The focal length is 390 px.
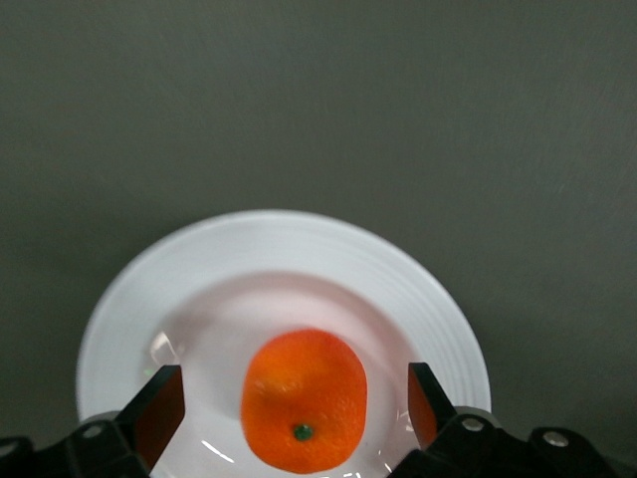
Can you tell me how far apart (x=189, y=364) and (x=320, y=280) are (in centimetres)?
9.8

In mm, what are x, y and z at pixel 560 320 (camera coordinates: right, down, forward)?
(138, 44, 221)

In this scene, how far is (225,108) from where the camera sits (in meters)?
0.212

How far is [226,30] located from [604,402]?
0.999 feet

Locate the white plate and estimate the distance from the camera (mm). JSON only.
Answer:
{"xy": [278, 239], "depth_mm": 192}

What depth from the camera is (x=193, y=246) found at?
19.5 cm

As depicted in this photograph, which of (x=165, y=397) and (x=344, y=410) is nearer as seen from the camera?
(x=165, y=397)

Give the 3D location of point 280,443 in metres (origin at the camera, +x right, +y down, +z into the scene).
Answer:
(-0.018, 0.089, 0.169)

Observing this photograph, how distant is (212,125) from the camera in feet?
0.703

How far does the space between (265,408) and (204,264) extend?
7.7 centimetres

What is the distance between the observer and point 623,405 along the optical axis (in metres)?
0.228

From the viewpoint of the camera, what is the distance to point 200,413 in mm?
234

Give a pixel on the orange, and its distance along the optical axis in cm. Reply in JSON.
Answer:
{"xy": [303, 398], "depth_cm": 16.9}

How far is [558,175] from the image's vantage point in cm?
20.7

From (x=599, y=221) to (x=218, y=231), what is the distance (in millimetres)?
205

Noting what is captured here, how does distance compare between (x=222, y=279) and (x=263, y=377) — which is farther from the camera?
(x=222, y=279)

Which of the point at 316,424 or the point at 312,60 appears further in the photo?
the point at 312,60

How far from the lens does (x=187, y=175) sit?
0.220m

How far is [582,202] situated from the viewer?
0.209 metres
